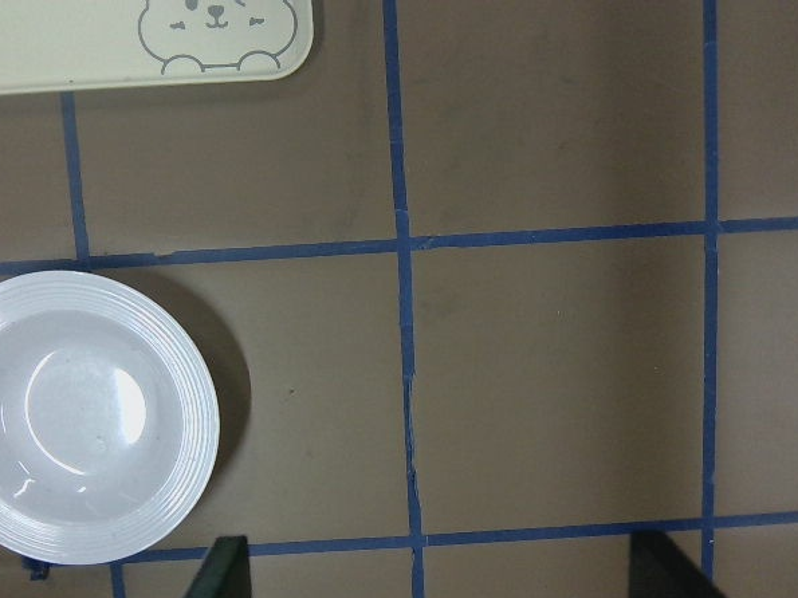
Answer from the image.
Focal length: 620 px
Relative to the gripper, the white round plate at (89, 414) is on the left.
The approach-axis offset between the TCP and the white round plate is 12.8 in.
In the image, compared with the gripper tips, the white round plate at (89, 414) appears higher.
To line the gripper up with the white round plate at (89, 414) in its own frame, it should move 9.8 in to the left and 2.1 in down.
